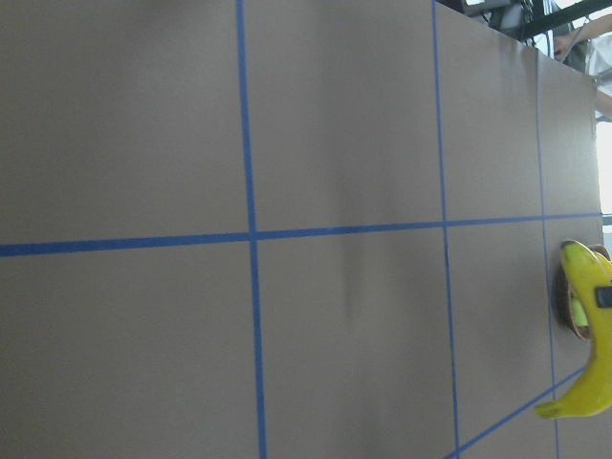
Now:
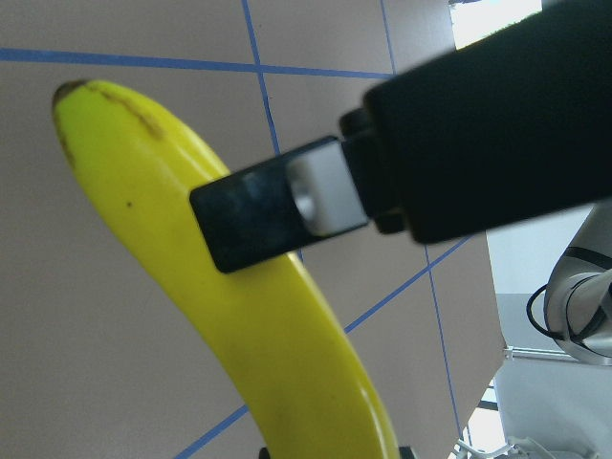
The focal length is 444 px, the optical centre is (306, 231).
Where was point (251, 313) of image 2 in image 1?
out of view
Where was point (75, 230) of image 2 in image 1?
[330, 344]
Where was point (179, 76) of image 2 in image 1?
[396, 236]
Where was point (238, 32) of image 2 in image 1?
[434, 199]
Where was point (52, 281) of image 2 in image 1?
[315, 378]
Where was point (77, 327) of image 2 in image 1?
[323, 410]
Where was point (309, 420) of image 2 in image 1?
out of view
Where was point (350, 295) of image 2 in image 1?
[487, 408]
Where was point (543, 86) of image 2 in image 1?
out of view
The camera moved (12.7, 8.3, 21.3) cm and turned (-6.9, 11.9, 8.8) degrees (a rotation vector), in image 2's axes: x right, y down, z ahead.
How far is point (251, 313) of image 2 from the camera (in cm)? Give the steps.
Match in image 1: out of view, so can't triangulate
Depth by eye ≈ 11.7 cm
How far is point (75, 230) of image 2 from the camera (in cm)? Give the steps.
Match in image 1: (330, 344)
Lens distortion: small
Without the rotation = (330, 344) rotated by (6.9, -11.9, -8.8) degrees = (251, 291)
Shift in x = 251 − 75 = 176 px
Pixels from centre = 251 − 306 = -55 px
Depth = (focal length × move right − pixels from centre × move ahead) ÷ shift = (444 × 12.7 − (-55) × 21.3) ÷ 176 = (5638.8 − (-1171.5)) ÷ 176 = 6810.3 ÷ 176 = 38.7 cm
